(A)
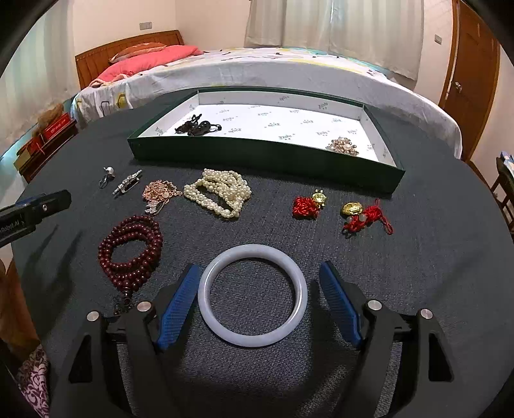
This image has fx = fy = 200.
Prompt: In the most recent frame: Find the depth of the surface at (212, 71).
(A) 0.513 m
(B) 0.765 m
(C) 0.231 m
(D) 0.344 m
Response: (A)

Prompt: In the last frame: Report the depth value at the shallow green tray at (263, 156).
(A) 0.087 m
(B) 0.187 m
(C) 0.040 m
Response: (B)

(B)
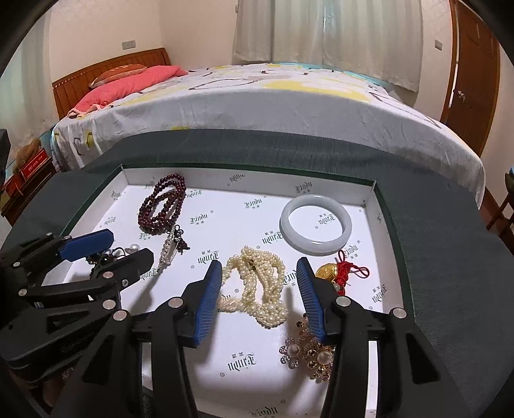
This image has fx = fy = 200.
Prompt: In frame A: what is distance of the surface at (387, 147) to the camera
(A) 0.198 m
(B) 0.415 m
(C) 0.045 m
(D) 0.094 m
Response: (A)

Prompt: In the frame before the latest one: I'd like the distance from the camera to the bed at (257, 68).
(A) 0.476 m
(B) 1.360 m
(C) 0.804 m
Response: (A)

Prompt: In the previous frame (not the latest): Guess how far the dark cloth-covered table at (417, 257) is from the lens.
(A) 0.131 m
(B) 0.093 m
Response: (A)

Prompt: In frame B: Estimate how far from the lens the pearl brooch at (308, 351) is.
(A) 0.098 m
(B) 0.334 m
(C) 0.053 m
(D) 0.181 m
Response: (A)

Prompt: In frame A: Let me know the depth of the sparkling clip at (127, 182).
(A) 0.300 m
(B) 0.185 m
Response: (B)

